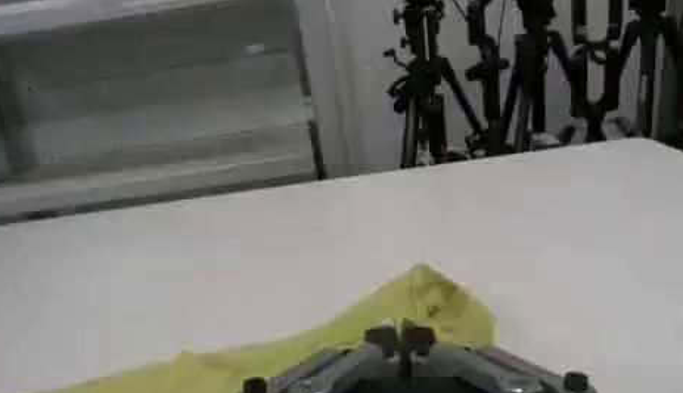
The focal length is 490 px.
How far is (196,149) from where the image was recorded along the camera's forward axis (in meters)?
1.33

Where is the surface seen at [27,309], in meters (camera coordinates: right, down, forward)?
(-0.261, 0.095, 0.424)

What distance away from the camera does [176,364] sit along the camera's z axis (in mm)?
301

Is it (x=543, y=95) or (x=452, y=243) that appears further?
(x=543, y=95)

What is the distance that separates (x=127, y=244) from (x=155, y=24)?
1.03m

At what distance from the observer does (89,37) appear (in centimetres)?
141.7

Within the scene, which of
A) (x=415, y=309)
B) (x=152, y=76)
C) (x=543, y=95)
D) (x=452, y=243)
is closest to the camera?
(x=415, y=309)

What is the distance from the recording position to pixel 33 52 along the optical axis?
4.721ft

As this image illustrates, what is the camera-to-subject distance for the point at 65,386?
0.30m

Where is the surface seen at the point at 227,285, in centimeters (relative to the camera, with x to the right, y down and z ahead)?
(-9.0, 7.2, 39.9)

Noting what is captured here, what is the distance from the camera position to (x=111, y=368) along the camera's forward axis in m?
0.31

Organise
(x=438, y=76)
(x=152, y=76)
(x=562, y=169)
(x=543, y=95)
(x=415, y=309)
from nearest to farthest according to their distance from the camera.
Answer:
(x=415, y=309), (x=562, y=169), (x=438, y=76), (x=543, y=95), (x=152, y=76)

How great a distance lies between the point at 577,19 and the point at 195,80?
1022 mm

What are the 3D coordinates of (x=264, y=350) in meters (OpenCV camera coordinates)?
(-0.046, 0.093, 0.293)

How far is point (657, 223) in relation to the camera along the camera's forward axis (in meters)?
0.36

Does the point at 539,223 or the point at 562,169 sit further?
the point at 562,169

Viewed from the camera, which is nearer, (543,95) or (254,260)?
(254,260)

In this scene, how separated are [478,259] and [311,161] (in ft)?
2.35

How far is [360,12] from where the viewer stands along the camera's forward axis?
1.49 m

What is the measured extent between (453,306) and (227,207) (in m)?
0.38

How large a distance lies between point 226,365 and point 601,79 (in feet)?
4.89

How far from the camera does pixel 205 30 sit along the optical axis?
1388mm

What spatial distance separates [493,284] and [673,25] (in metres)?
1.07
